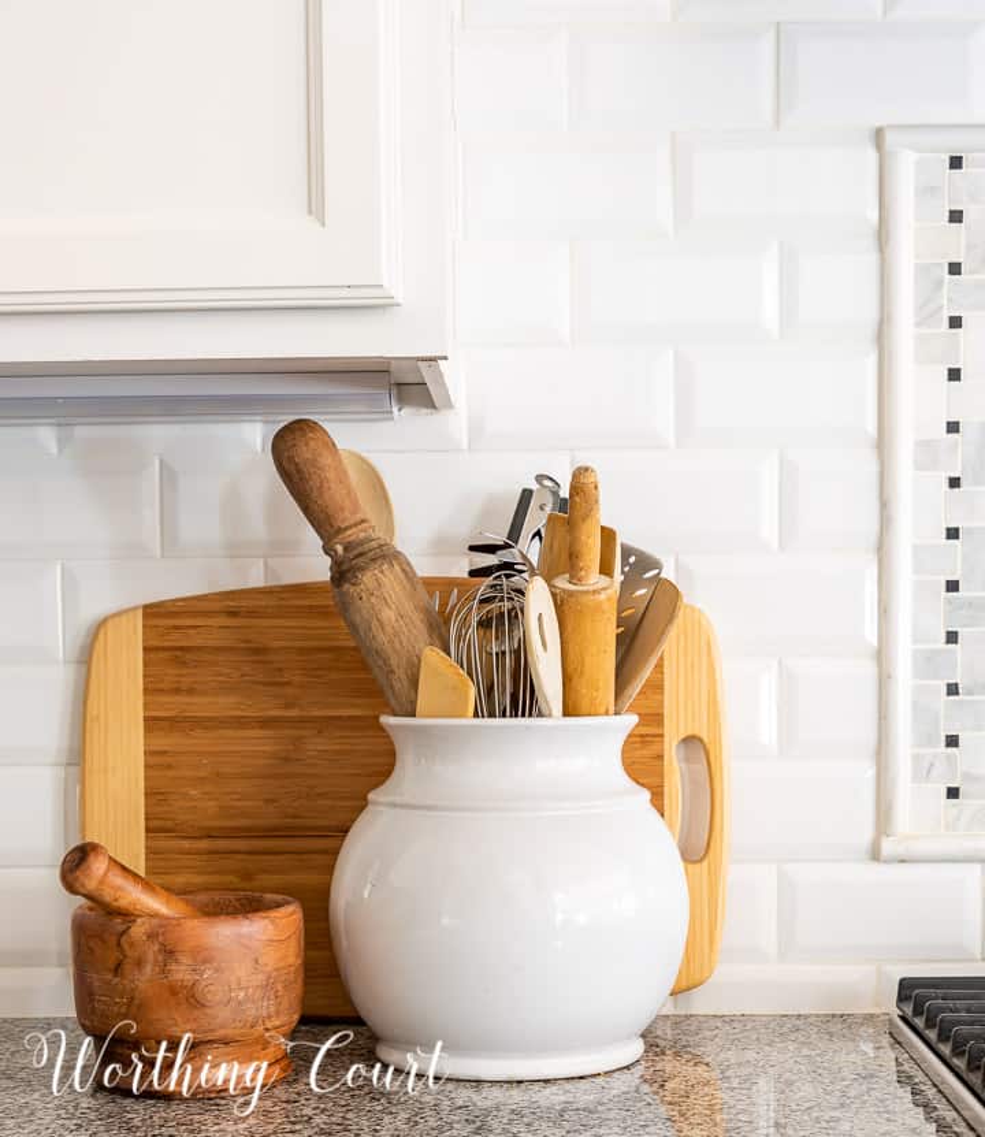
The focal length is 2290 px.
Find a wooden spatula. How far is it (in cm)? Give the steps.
Location: (646, 643)
Endpoints: (616, 713), (672, 584)
Span in the image = sqrt((672 - 616)^2 + (713 - 584)^2) = 141 px
True span ≈ 9.7 cm
Depth = focal length * true span / span in the image = 2290 * 9.7 / 141 = 157.5 cm
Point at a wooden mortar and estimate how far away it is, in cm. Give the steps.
Location: (185, 974)
Endpoints: (62, 876), (289, 1059)
Span in the image = sqrt((289 - 62)^2 + (1059 - 876)^2) = 292 px
True span ≈ 18.5 cm
Depth = focal length * true span / span in the image = 2290 * 18.5 / 292 = 145.1 cm
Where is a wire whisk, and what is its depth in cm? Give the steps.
Location: (495, 647)
Endpoints: (486, 579), (505, 717)
Span in the image = sqrt((505 - 486)^2 + (717 - 579)^2) = 139 px
True span ≈ 9.5 cm
Depth = focal length * true span / span in the image = 2290 * 9.5 / 139 = 156.5 cm
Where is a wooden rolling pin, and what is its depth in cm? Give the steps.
Location: (361, 564)
Endpoints: (293, 422), (413, 712)
Span in the image = sqrt((413 - 293)^2 + (712 - 422)^2) = 314 px
True span ≈ 21.4 cm
Depth = focal length * true span / span in the image = 2290 * 21.4 / 314 = 156.1 cm
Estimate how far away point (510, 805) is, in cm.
148.8
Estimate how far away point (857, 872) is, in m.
1.716
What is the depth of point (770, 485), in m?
1.729
